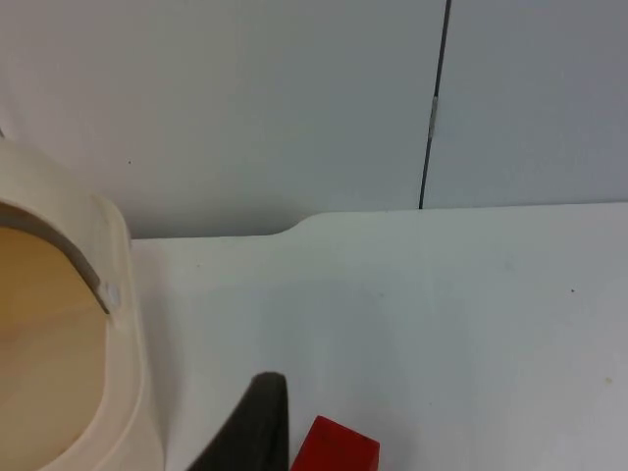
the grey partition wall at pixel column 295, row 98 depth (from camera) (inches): 20.6
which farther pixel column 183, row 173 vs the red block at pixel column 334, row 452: pixel column 183, row 173
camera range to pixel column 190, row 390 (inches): 20.2
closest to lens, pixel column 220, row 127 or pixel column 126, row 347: pixel column 126, row 347
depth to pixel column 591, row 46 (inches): 19.0
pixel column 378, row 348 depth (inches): 20.8
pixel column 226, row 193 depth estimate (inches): 24.3
